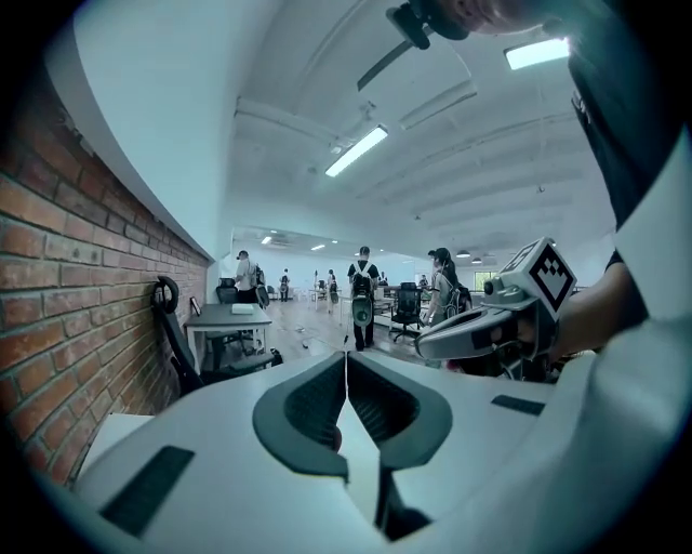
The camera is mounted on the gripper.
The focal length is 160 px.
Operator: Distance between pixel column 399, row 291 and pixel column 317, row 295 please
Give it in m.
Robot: Around 2.82 m
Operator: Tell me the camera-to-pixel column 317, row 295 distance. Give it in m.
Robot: Around 5.32 m
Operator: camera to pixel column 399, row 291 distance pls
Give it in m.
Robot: Around 3.47 m
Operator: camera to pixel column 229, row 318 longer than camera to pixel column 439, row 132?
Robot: No
